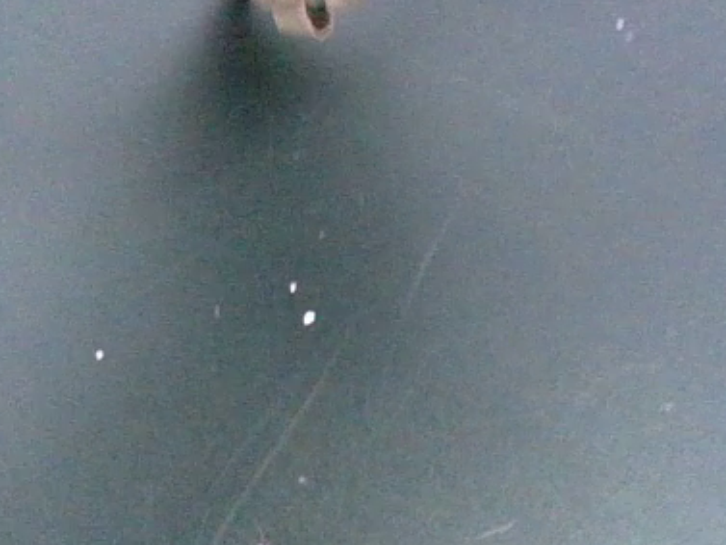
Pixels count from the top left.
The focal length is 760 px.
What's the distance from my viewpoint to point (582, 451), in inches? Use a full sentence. The camera is separated from point (582, 451) by 10.1 in.
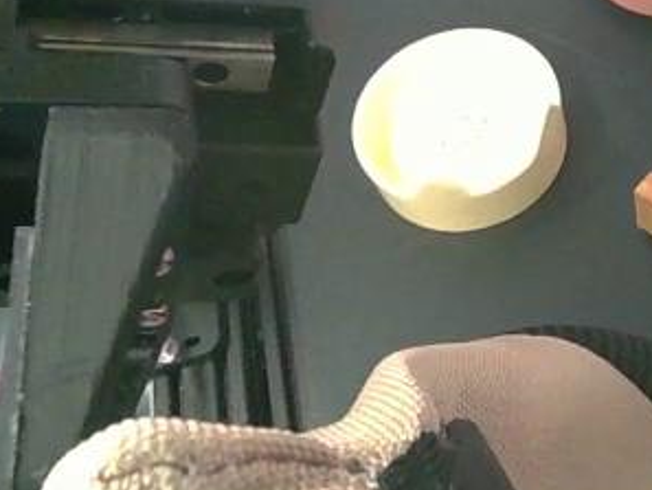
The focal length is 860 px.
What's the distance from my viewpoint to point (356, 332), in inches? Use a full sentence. The camera is separated from point (356, 332) by 20.0 in.
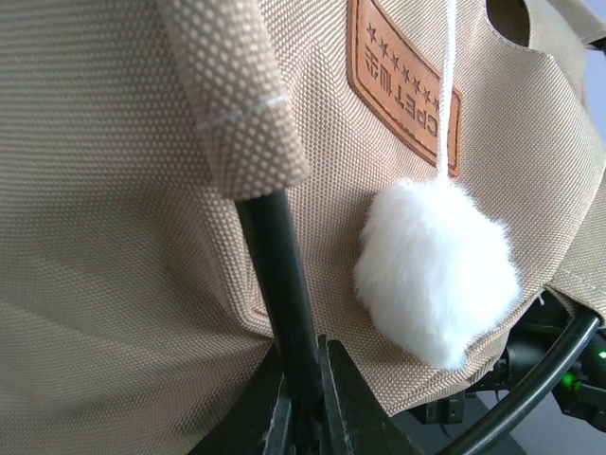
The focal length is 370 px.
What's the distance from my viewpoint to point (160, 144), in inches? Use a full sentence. The camera is separated from point (160, 144) by 2.7 in.
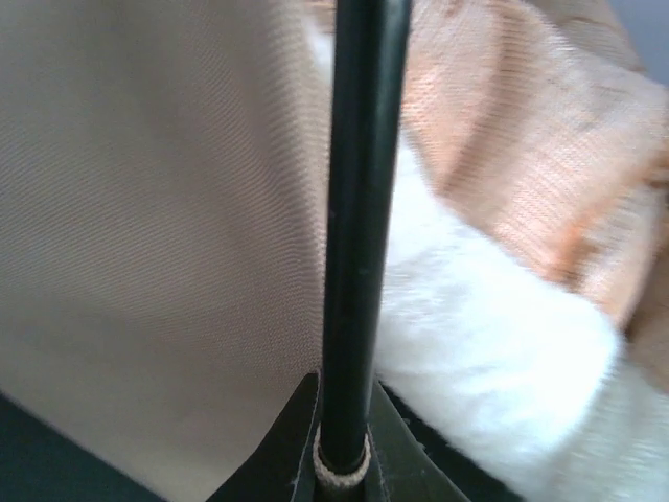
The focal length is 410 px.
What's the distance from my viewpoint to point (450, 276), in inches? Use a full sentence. The camera is separated from point (450, 276) by 5.1 in.
